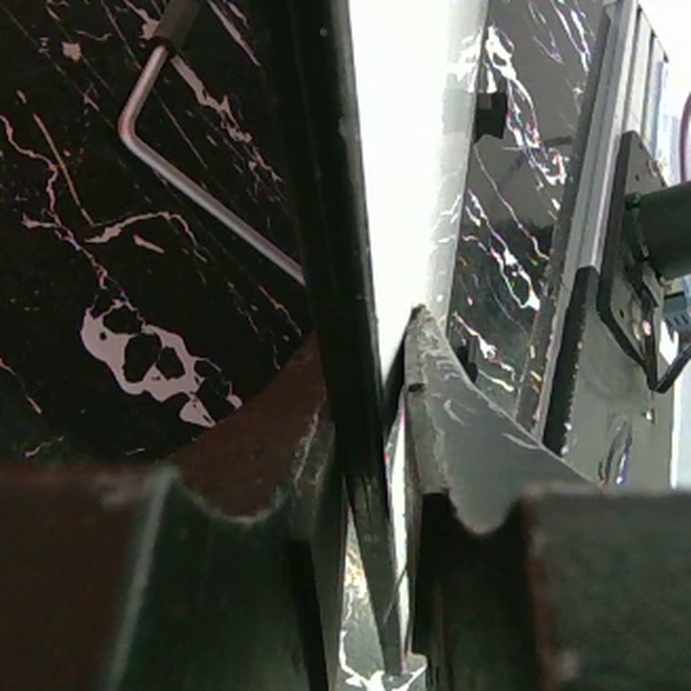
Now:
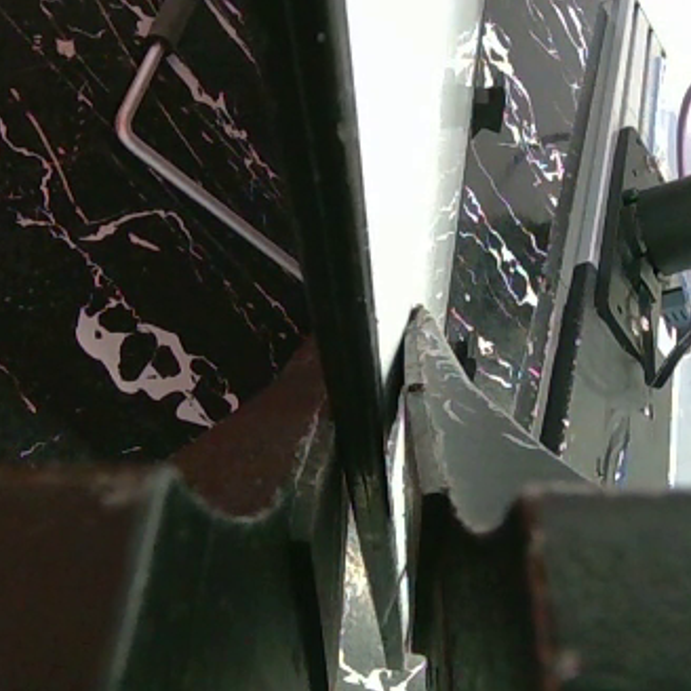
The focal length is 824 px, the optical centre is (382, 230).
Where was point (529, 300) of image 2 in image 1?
[531, 303]
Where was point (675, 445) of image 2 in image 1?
[677, 450]
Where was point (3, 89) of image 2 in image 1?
[9, 91]
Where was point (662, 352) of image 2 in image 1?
[664, 357]
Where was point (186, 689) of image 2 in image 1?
on the gripper
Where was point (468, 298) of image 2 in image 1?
[471, 301]
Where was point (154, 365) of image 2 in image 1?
[159, 366]
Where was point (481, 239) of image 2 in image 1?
[483, 242]
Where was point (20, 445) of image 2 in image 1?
[25, 445]
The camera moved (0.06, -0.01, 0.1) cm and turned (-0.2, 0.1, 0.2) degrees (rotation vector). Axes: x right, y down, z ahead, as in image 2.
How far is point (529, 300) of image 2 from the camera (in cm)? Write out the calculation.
Match in image 1: (531, 303)
Lens distortion: small
With the camera's turn undone = (531, 303) rotated by (0.2, -0.1, -0.2) degrees = (530, 300)
Disparity in x = 530 − 529 = 1 px, too small to triangulate
Depth ≈ 44.8 cm
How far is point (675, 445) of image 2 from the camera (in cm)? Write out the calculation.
Match in image 1: (677, 450)
Lens distortion: small
With the camera's turn undone = (677, 450) rotated by (0.2, -0.1, -0.2) degrees = (676, 446)
Disparity in x = 676 − 675 = 1 px, too small to triangulate
Depth ≈ 54.1 cm
